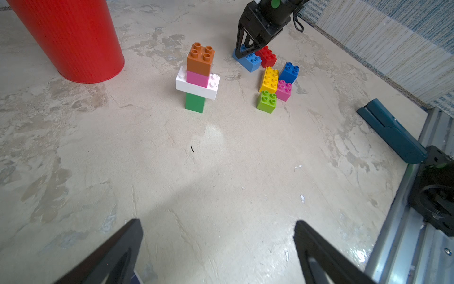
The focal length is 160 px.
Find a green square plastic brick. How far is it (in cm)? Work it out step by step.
Position in the image: (267, 99)
Opposite edges: (263, 111), (270, 93)
Size in the image = √((270 - 263)² + (111 - 93)²) = 19 px
Physical size ≈ 3.8 cm
Depth = focal length · physical size / size in the image = 160 · 3.8 / 19 = 32.0 cm
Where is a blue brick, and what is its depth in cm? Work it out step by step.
Position in the image: (290, 71)
Opposite edges: (285, 81), (293, 65)
Size in the image = √((293 - 285)² + (81 - 65)²) = 18 px
Physical size ≈ 3.9 cm
Depth = focal length · physical size / size in the image = 160 · 3.9 / 18 = 34.7 cm
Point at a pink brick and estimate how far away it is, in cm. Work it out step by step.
Position in the image: (284, 87)
Opposite edges: (281, 100), (285, 83)
Size in the image = √((285 - 281)² + (100 - 83)²) = 17 px
Physical size ≈ 3.7 cm
Depth = focal length · physical size / size in the image = 160 · 3.7 / 17 = 34.8 cm
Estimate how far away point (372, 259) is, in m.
0.223
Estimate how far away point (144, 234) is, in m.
0.186
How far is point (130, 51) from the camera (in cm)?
32.4
